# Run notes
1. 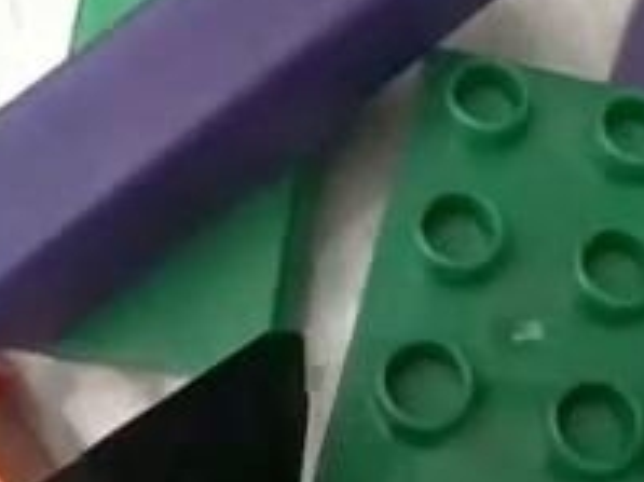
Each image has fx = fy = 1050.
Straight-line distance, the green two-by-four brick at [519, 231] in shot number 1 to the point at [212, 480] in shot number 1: 1.8 inches.
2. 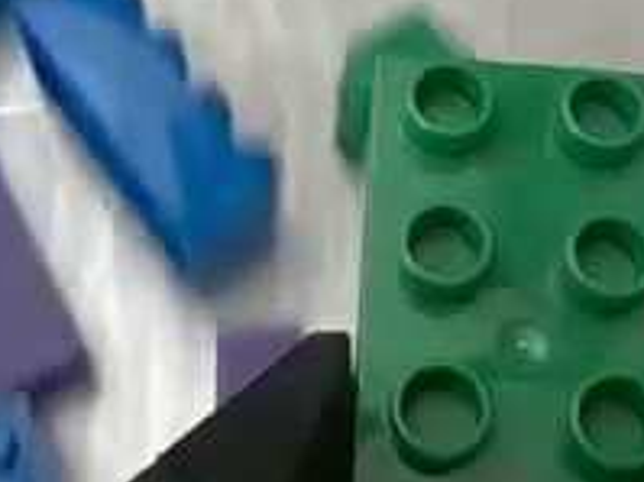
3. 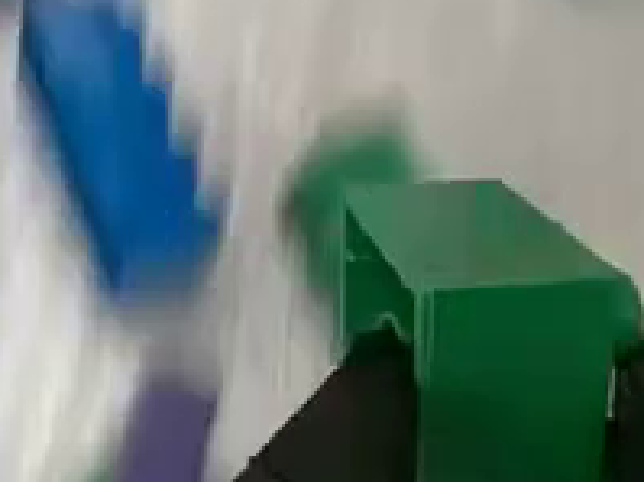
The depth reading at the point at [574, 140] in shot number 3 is 11.3 inches.
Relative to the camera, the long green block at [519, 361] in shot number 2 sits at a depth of 3.9 inches.
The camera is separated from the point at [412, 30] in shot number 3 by 11.2 inches.
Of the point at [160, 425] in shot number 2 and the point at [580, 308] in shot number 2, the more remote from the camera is the point at [160, 425] in shot number 2.
